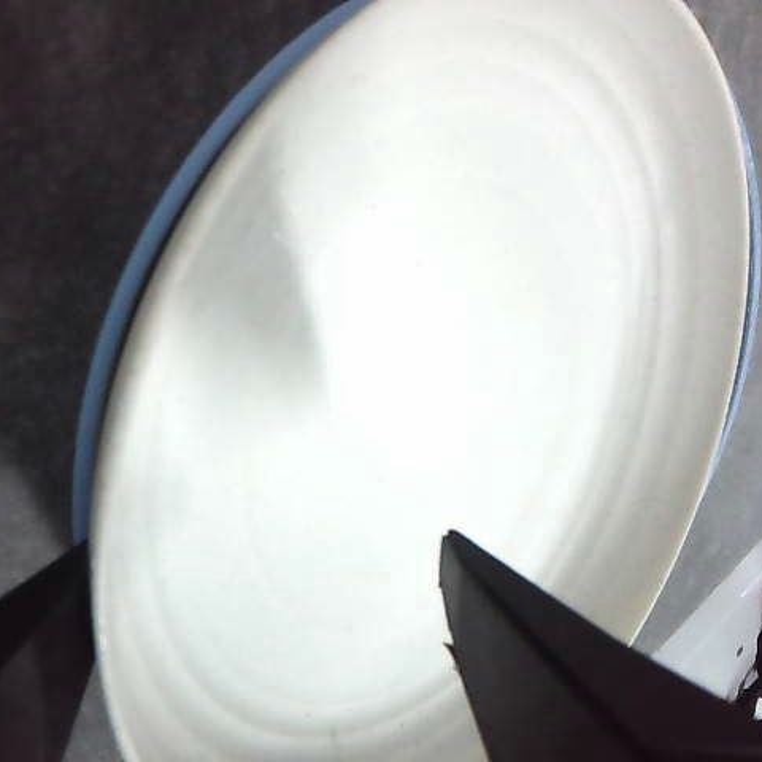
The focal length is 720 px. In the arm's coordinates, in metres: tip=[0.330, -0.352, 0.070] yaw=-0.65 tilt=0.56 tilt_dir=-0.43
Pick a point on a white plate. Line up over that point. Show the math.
White plate: pixel (423, 365)
Where the gripper would land: (222, 510)
Offset right in the image ≈ 0.055 m
Offset up in the image ≈ 0.022 m
Image right, in the arm's axes = (cos(yaw), sin(yaw)) = (cos(-0.65), sin(-0.65)) = (0.796, -0.605)
Image up, in the arm's axes = (-sin(yaw), cos(yaw)) = (0.605, 0.796)
Move = offset right × image right + offset up × image up = 0.055 × (0.796, -0.605) + 0.022 × (0.605, 0.796) = (0.057, -0.016) m
Target = tip + move = (0.330, -0.352) + (0.057, -0.016) = (0.387, -0.368) m
Distance to move = √(0.057² + (-0.016)²) = 0.059 m
Already lined up (within 0.02 m)? 0.059 ≥ 0.02, so no
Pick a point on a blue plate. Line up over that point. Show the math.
Blue plate: pixel (96, 380)
Where the gripper would land: (222, 510)
Offset right in the image ≈ -0.017 m
Offset up in the image ≈ 0.024 m
Image right, in the arm's axes = (cos(yaw), sin(yaw)) = (cos(-0.65), sin(-0.65)) = (0.796, -0.605)
Image up, in the arm's axes = (-sin(yaw), cos(yaw)) = (0.605, 0.796)
Move = offset right × image right + offset up × image up = -0.017 × (0.796, -0.605) + 0.024 × (0.605, 0.796) = (0.001, 0.029) m
Target = tip + move = (0.330, -0.352) + (0.001, 0.029) = (0.331, -0.323) m
Distance to move = √(0.001² + 0.029²) = 0.029 m
Already lined up (within 0.02 m)? 0.029 ≥ 0.02, so no
